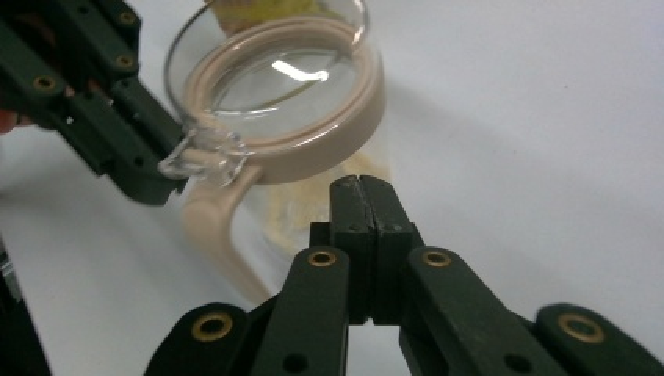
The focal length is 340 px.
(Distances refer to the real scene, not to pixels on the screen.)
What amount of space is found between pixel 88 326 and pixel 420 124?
23.3cm

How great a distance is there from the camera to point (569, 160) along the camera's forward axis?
18.9cm

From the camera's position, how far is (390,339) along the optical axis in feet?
0.51

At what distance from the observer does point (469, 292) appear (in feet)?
0.20

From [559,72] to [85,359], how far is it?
335 millimetres

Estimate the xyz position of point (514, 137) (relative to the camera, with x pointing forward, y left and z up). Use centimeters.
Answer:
(20.5, -11.1, 3.1)

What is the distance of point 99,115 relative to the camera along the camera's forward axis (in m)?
0.12

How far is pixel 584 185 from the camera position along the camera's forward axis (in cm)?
17.9

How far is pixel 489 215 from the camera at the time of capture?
0.592 ft

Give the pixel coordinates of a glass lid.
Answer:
(284, 86)

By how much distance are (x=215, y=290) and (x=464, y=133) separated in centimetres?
17.6

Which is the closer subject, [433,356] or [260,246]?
[433,356]

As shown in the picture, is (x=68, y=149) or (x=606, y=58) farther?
(x=68, y=149)

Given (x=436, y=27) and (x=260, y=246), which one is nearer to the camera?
(x=260, y=246)

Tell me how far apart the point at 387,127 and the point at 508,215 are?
0.09 m

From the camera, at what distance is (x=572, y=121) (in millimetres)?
203

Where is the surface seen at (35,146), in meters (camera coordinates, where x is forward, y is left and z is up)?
(0.300, 0.263, 0.036)

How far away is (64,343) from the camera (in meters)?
0.19
